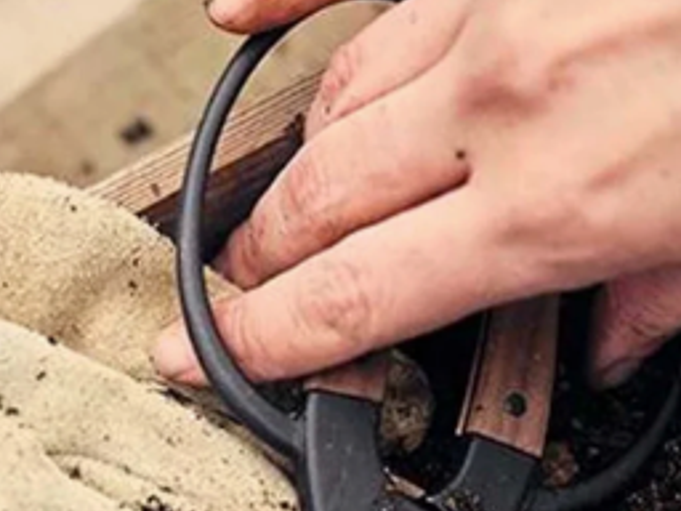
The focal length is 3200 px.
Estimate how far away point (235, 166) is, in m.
0.607
